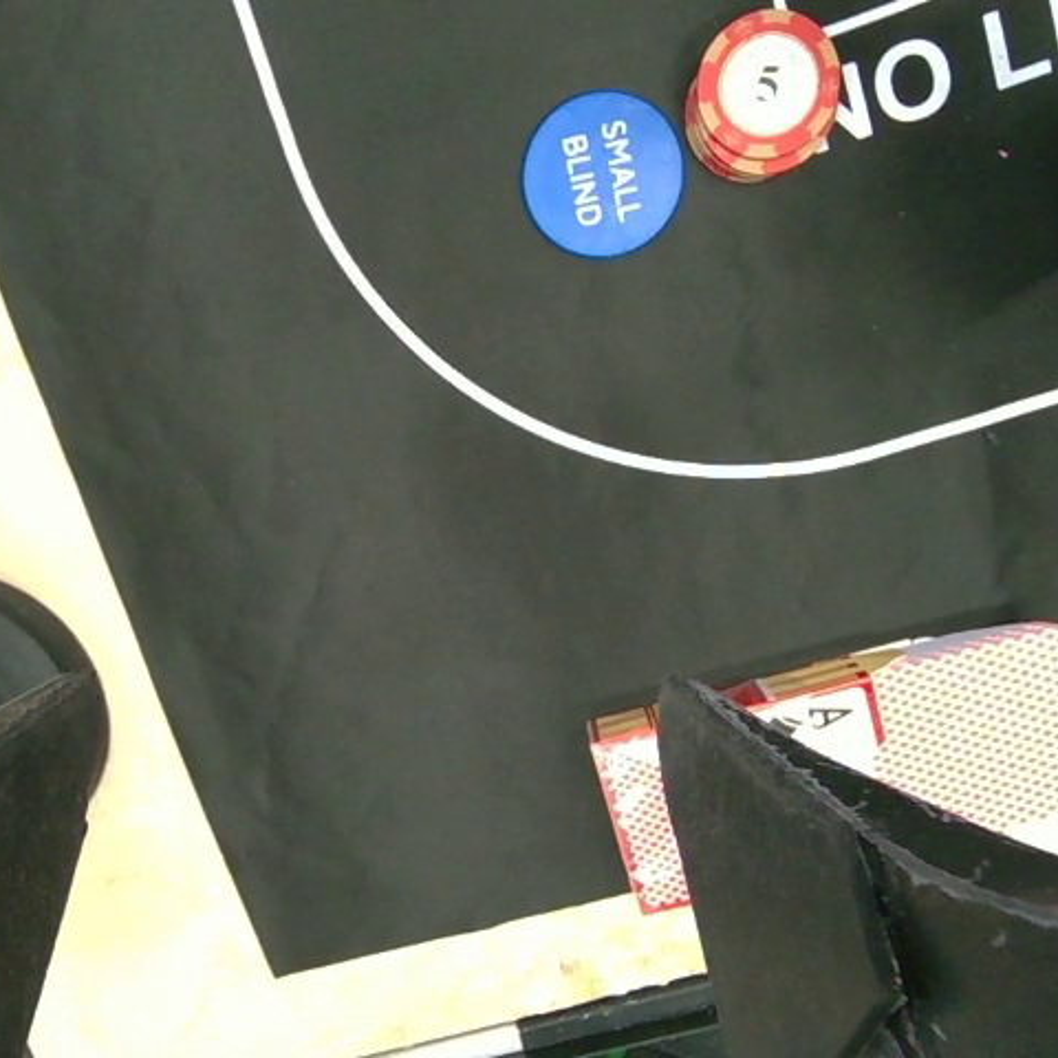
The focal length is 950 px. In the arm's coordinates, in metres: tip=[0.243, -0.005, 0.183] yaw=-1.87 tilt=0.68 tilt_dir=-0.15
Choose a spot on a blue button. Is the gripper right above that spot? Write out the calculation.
Blue button: at (605, 166)
Going straight down, the gripper lands at: (461, 521)
Offset right in the picture ≈ 0.043 m
Offset up in the picture ≈ 0.112 m
Picture right, in the arm's axes = (cos(yaw), sin(yaw)) = (cos(-1.87), sin(-1.87)) = (-0.295, -0.956)
Picture up, in the arm's axes = (-sin(yaw), cos(yaw)) = (0.956, -0.295)
Move = offset right * picture right + offset up * picture up = 0.043 * (-0.295, -0.956) + 0.112 * (0.956, -0.295) = (0.094, -0.074) m
New position = tip + move = (0.243, -0.005) + (0.094, -0.074) = (0.337, -0.079) m
Length of the move = sqrt(0.094^2 + (-0.074)^2) = 0.120 m
Lined up (within 0.02 m)? 0.120 >= 0.02, so no
